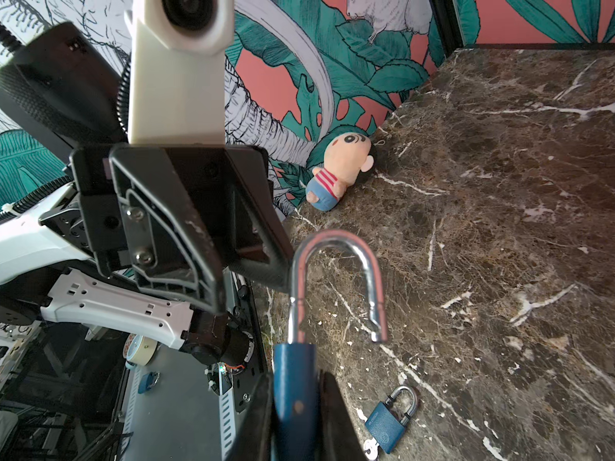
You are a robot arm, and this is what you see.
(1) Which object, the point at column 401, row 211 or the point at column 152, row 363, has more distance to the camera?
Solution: point at column 152, row 363
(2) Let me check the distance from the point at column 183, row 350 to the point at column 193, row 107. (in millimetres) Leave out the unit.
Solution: 406
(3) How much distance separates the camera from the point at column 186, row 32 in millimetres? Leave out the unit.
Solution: 106
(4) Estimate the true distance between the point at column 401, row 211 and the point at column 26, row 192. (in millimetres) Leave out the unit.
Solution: 773
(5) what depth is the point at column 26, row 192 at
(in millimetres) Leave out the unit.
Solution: 522
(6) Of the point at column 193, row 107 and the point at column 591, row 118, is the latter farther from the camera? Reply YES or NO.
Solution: YES
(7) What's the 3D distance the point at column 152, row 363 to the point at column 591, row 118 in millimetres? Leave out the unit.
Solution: 1044
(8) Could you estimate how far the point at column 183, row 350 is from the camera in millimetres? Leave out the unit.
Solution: 415
